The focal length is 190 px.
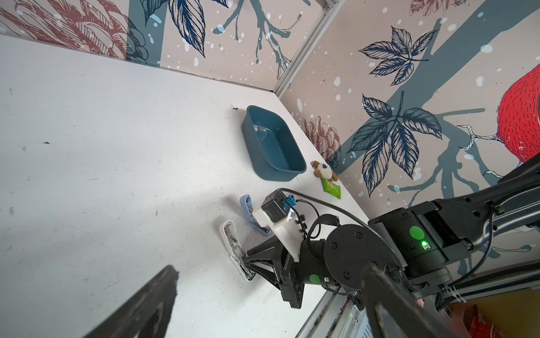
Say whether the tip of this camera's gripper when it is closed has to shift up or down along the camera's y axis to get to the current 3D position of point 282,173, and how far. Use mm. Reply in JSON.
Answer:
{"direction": "up", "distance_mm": 31}

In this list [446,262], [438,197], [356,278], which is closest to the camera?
[356,278]

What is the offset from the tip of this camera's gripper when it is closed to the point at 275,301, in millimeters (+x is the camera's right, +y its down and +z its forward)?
(14, 185, 256)

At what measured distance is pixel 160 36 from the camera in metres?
0.55

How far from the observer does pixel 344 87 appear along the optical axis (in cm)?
77.4

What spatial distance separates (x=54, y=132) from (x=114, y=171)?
0.351 feet

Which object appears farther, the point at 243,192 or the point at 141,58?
the point at 141,58

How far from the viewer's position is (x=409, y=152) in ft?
2.17

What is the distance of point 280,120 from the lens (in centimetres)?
66.9

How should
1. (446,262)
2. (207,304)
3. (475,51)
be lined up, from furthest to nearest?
(475,51) > (207,304) > (446,262)

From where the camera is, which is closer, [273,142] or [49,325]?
[49,325]

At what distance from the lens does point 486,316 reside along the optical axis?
620 millimetres

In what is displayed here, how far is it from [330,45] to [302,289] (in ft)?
2.79

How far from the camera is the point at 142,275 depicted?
26.8cm

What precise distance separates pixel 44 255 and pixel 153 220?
12.0 cm

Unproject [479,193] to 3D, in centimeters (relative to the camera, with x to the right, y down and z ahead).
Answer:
(26.6, 3.3, 23.9)

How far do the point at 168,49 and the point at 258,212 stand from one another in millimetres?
583

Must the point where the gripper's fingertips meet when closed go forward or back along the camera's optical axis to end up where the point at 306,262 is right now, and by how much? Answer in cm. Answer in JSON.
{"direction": "forward", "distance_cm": 17.3}

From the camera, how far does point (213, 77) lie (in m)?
0.74

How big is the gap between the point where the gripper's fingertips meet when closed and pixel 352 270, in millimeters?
134

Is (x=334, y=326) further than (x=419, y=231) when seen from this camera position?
Yes

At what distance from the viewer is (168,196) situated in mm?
354

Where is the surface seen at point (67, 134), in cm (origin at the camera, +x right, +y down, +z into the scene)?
(-34.0, -4.8, 32.0)

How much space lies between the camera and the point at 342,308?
424mm

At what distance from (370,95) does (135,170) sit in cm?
76.8

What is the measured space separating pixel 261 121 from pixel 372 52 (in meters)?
0.47

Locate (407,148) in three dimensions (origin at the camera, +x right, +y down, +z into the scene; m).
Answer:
(0.482, -0.055, 0.661)
